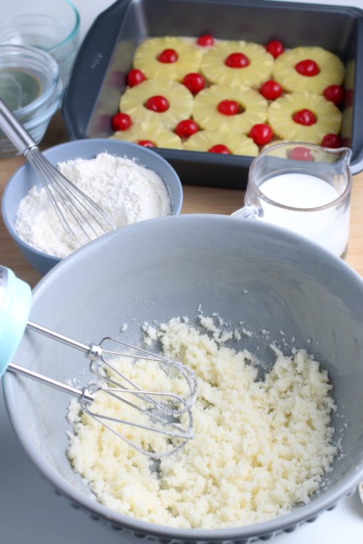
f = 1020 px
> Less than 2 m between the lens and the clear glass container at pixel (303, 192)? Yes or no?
yes
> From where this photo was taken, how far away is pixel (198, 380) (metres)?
0.824 m
